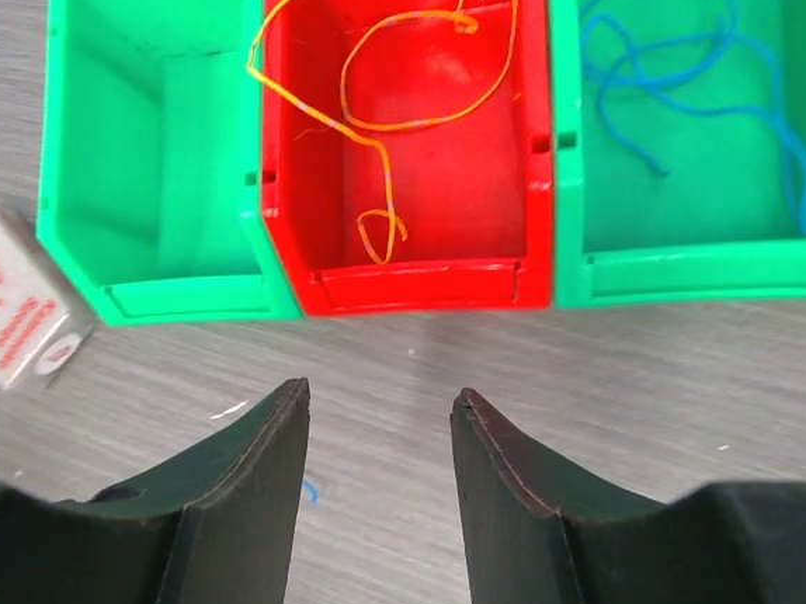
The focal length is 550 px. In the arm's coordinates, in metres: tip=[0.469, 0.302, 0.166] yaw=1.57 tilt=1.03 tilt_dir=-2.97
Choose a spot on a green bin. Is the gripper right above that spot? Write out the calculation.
Green bin: pixel (150, 222)
Going straight down, the gripper lands at: (456, 402)
Gap right in the image ~ -0.178 m
Gap up in the image ~ 0.104 m
Image right, in the arm's axes = (cos(yaw), sin(yaw)) = (cos(1.57), sin(1.57)) = (0.001, 1.000)
Image up, in the arm's axes = (-sin(yaw), cos(yaw)) = (-1.000, 0.001)
Move = gap right * image right + gap up * image up = -0.178 * (0.001, 1.000) + 0.104 * (-1.000, 0.001) = (-0.104, -0.178) m
New position = tip + move = (0.469, 0.302) + (-0.104, -0.178) = (0.365, 0.124) m
Distance to move = sqrt((-0.104)**2 + (-0.178)**2) = 0.206 m
Lined up (within 0.02 m)? 0.206 >= 0.02, so no
